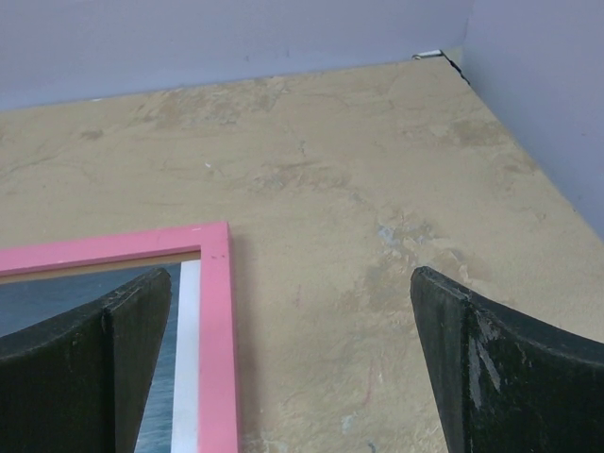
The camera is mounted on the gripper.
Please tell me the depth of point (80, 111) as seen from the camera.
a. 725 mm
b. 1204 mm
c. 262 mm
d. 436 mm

d. 436 mm

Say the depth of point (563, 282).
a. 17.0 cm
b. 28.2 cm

b. 28.2 cm

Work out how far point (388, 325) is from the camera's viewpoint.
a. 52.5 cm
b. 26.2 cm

b. 26.2 cm

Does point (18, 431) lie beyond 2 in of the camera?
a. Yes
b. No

a. Yes

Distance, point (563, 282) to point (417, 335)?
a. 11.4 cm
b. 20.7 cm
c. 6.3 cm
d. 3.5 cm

a. 11.4 cm

